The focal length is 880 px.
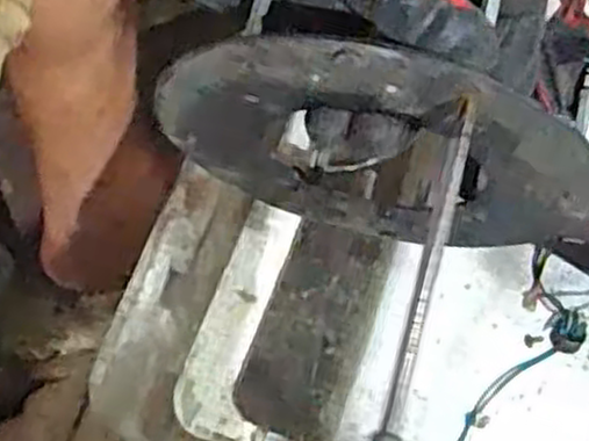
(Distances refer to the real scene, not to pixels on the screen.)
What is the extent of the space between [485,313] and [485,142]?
0.435 feet

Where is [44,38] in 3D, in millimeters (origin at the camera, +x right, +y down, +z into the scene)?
(-149, -109, 536)

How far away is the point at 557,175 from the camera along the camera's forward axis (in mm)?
317

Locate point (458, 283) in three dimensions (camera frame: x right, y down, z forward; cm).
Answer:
(8.0, 3.1, 42.8)

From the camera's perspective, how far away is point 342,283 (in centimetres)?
43.0

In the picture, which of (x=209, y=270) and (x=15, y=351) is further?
(x=15, y=351)

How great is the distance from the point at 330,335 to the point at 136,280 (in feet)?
0.318

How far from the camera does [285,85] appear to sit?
306mm

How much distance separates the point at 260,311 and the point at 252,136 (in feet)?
0.347

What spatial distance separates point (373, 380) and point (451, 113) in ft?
0.543

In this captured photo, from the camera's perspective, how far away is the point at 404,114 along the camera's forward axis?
11.85 inches

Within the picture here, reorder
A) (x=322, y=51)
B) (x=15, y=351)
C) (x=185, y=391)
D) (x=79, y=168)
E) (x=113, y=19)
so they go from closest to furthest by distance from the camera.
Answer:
(x=322, y=51)
(x=185, y=391)
(x=113, y=19)
(x=79, y=168)
(x=15, y=351)

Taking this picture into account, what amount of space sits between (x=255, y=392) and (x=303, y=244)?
76mm

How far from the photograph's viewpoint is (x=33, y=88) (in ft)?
1.869

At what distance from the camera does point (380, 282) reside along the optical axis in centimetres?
42.7

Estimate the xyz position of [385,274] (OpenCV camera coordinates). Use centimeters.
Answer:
(4.4, 2.6, 42.8)

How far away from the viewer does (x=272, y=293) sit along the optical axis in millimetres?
427

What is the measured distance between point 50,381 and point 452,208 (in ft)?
1.456

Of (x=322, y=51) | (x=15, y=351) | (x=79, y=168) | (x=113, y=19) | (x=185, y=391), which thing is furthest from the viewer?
(x=15, y=351)

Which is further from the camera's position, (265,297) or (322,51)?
(265,297)

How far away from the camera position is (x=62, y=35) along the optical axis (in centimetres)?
53.3

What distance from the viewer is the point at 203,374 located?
16.37 inches

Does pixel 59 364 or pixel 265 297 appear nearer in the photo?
pixel 265 297
